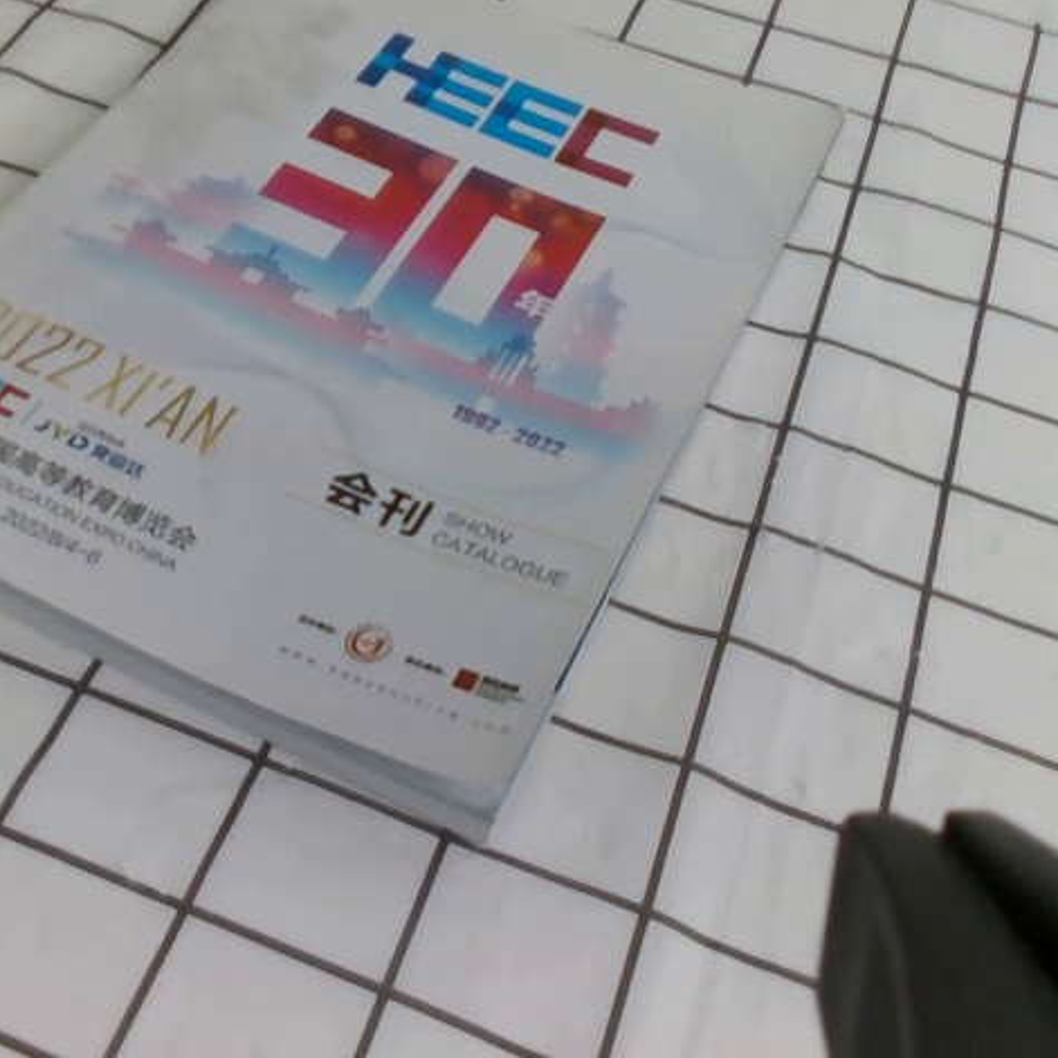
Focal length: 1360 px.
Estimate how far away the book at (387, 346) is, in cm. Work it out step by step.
Physical span ~ 21.5 cm
Edge pixels: (43, 175), (659, 481)
Span in pixels = sqrt((659 - 43)**2 + (481 - 175)**2) = 688 px
Depth = focal length * physical span / span in pixels = 1360 * 21.5 / 688 = 42.5 cm
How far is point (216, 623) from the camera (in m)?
0.346
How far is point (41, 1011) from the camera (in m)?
0.302
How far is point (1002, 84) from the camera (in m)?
0.514
